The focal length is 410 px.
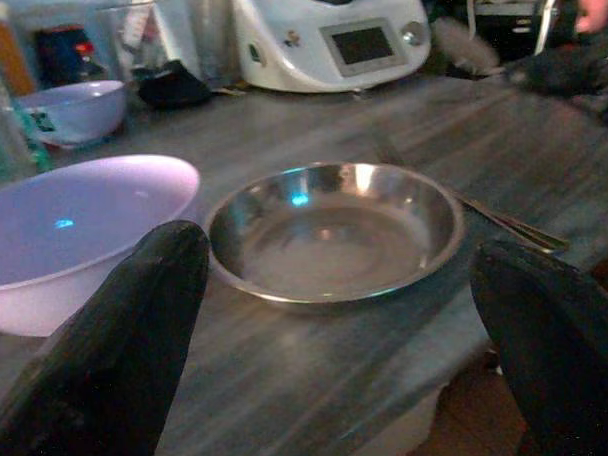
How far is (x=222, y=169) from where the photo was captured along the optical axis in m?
0.41

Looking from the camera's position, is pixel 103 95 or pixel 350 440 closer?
pixel 350 440

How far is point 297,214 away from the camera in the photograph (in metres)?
0.29

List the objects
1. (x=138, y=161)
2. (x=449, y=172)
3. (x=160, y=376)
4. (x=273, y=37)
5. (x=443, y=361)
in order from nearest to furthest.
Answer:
1. (x=160, y=376)
2. (x=443, y=361)
3. (x=138, y=161)
4. (x=449, y=172)
5. (x=273, y=37)

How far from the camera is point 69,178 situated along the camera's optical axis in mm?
265

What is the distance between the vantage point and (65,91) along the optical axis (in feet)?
1.80

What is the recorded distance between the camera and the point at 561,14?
64.8cm

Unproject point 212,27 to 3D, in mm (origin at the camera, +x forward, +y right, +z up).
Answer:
(675, -154, 338)

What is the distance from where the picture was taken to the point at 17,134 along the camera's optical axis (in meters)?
0.35

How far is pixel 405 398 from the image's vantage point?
0.18 m

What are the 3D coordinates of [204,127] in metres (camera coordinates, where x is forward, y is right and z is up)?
(0.533, -0.131, 0.133)

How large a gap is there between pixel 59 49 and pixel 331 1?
392 millimetres

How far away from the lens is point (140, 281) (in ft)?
0.23

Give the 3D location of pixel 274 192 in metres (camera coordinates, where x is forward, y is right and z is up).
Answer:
(0.293, -0.021, 0.026)

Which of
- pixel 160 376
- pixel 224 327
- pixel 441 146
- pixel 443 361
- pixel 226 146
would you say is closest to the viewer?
pixel 160 376

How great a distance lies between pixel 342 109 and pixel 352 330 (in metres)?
0.39

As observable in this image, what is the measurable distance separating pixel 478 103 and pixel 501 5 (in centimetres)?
35.9

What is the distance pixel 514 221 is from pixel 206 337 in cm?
21.3

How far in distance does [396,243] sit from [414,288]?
4.1 centimetres

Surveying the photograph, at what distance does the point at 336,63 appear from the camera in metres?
0.56

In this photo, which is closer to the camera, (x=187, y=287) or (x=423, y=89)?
(x=187, y=287)

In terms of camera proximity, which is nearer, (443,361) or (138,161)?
(443,361)

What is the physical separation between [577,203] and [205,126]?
16.94 inches
